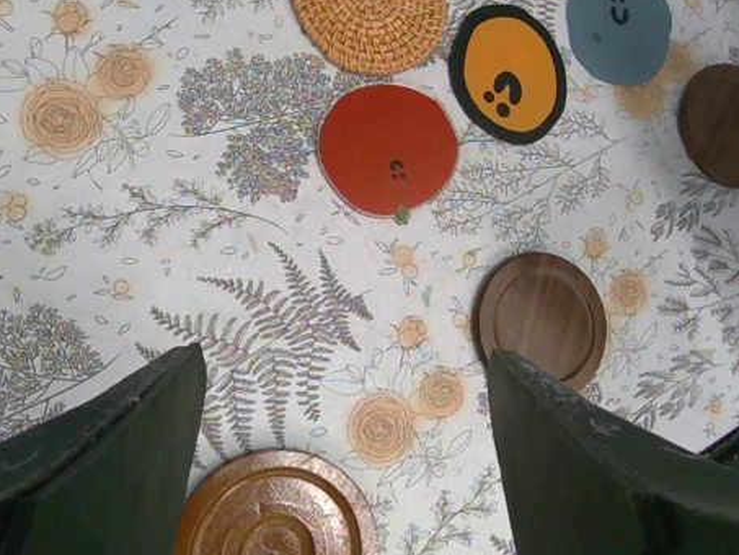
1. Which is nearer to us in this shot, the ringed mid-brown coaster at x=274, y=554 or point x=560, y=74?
The ringed mid-brown coaster at x=274, y=554, I think.
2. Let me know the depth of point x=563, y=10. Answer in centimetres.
Roughly 46.8 cm.
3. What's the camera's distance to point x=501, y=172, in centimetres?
I'd say 43.7 cm.
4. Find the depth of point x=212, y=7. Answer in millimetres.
Depth: 391 mm.
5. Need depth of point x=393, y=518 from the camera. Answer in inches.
Looks like 15.3 in.
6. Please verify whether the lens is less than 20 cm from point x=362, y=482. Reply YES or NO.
NO
